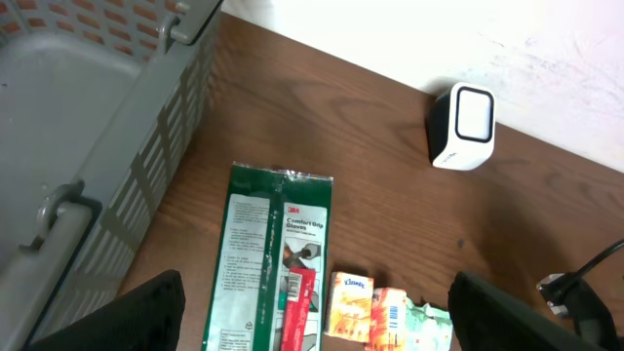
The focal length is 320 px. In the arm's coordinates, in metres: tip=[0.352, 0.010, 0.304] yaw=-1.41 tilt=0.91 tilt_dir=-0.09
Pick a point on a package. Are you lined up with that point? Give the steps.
Package: pixel (278, 201)
Where the gripper would land if lowered straight down: (229, 305)
Error right in the picture ~ 0.049 m
Error up in the picture ~ 0.131 m
Picture right, in the arm's axes = (cos(yaw), sin(yaw)) = (cos(-1.41), sin(-1.41)) = (0.160, -0.987)
Picture up, in the arm's axes = (-sin(yaw), cos(yaw)) = (0.987, 0.160)
Move = error right * picture right + error up * picture up = 0.049 * (0.160, -0.987) + 0.131 * (0.987, 0.160) = (0.137, -0.027) m
Target = tip + move = (0.352, 0.010) + (0.137, -0.027) = (0.489, -0.017) m
Length of the move = sqrt(0.137**2 + (-0.027)**2) = 0.140 m
Lined up (within 0.02 m)? 0.140 >= 0.02, so no
